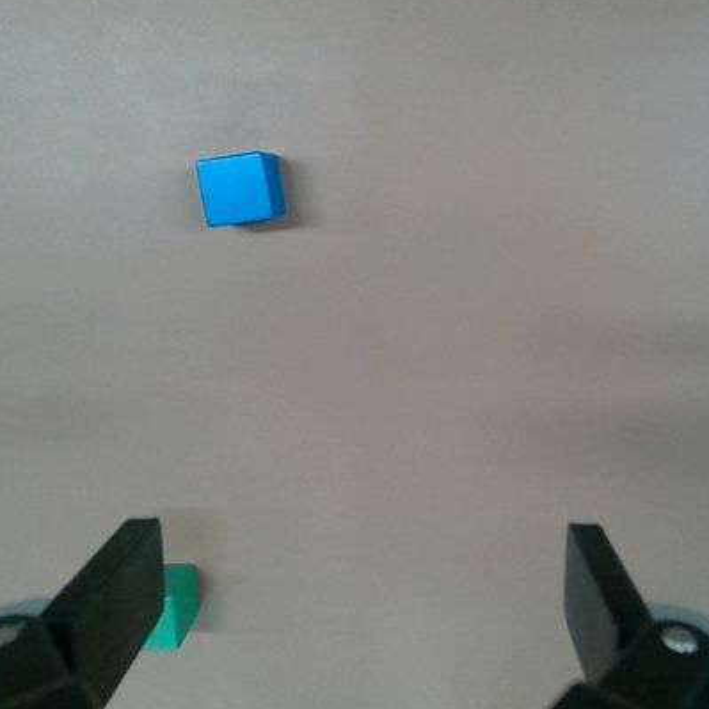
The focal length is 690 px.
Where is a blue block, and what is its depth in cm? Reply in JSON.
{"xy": [240, 185], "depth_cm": 50.1}
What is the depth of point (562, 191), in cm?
53.7
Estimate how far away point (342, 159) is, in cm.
53.8
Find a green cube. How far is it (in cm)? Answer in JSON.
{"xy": [182, 581], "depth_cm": 57.6}
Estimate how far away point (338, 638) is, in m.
0.603
